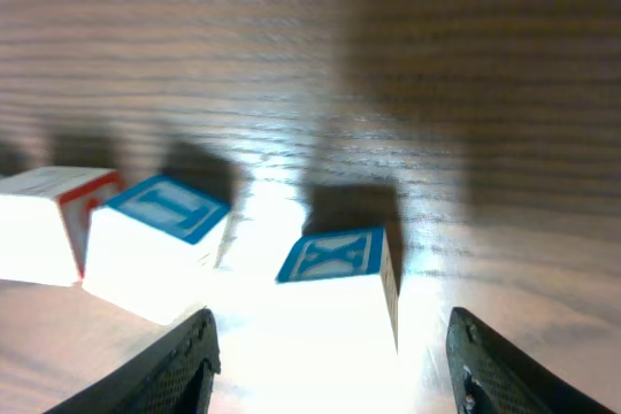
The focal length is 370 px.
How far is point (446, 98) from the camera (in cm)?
10.3
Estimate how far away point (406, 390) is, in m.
0.148
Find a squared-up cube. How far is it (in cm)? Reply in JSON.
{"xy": [158, 231], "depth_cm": 10.5}
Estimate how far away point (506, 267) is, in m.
0.119
